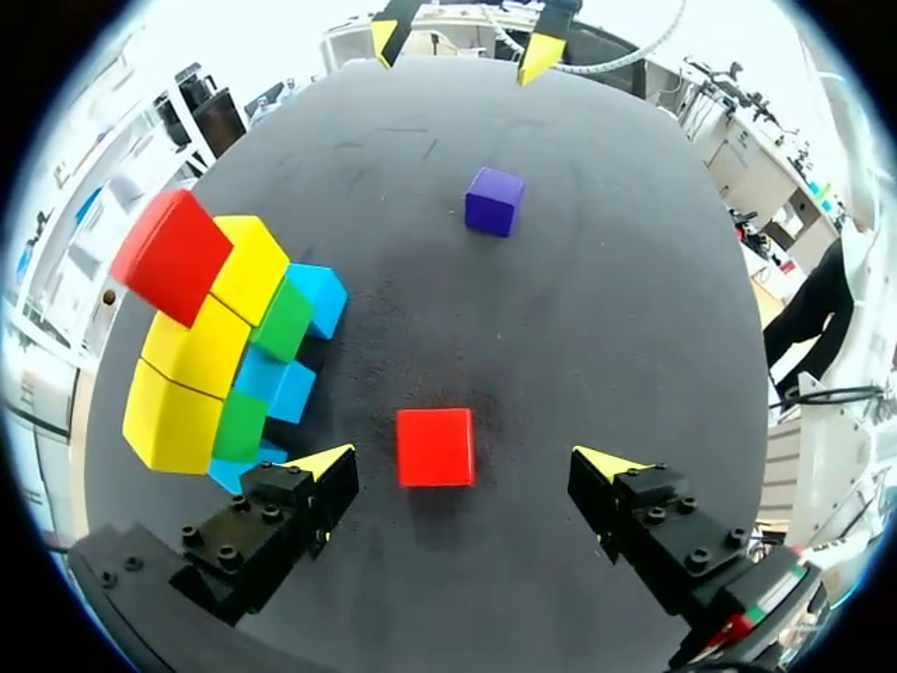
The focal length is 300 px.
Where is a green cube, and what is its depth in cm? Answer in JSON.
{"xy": [278, 335], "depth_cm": 10.5}
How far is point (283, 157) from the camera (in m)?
0.233
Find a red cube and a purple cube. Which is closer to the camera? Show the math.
Red cube: pixel (435, 435), depth ~ 11.1 cm
Purple cube: pixel (494, 199), depth ~ 15.9 cm
Depths: 11.1 < 15.9
Answer: red cube
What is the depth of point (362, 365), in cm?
15.2
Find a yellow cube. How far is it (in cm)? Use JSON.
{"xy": [254, 269], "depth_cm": 8.2}
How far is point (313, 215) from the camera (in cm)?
19.4
